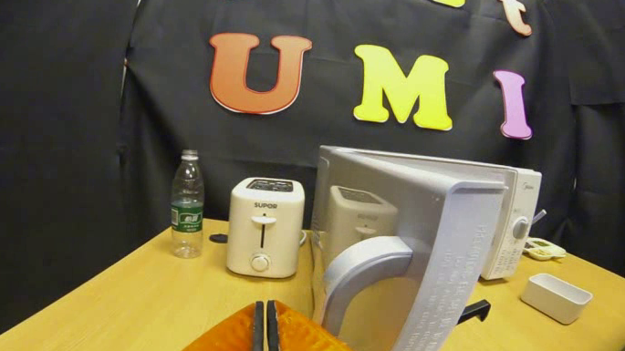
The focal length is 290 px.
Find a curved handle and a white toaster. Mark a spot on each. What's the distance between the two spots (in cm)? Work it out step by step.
Curved handle: pixel (391, 254), depth ≈ 12.2 cm
White toaster: pixel (265, 209), depth ≈ 42.9 cm
Offset in the image plane ≈ 6.6 cm
Depth offset = 42.9 − 12.2 = 30.7 cm
Distance = √(offset in the image plane² + depth offset²) = √(6.6² + 30.7²) = 31.4 cm
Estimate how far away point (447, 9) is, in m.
0.76
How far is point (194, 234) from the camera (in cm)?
50.1
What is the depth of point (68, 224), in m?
0.62
